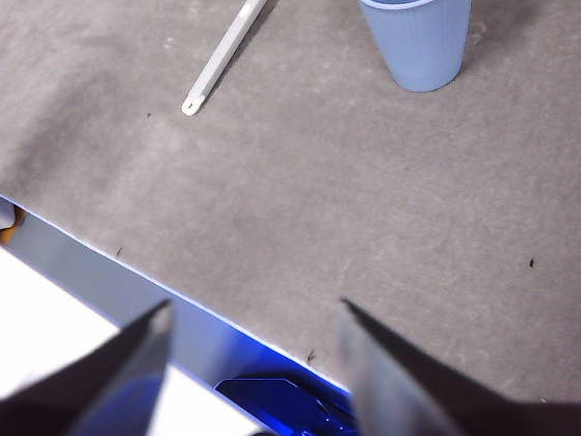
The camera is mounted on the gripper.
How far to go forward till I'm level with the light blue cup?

21.1 cm

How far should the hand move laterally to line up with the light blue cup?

10.2 cm right

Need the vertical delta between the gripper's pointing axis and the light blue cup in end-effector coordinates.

8.8 cm up

